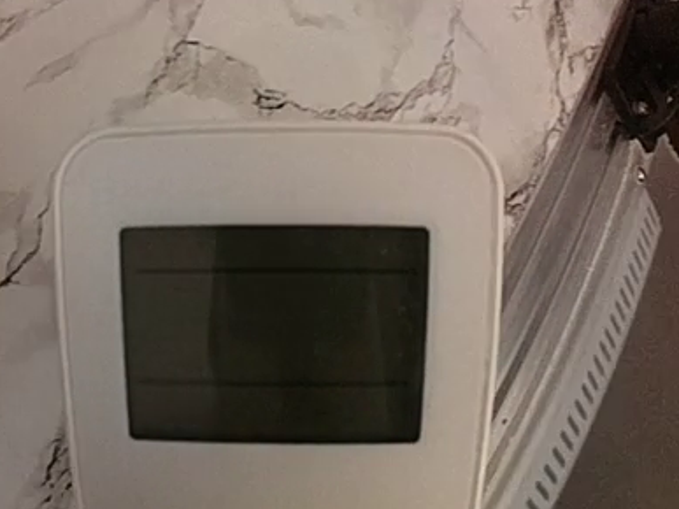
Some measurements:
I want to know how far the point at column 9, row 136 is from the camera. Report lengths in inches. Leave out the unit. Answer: 6
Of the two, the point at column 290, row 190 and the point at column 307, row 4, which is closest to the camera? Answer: point at column 290, row 190
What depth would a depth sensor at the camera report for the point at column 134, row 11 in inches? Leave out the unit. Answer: 7
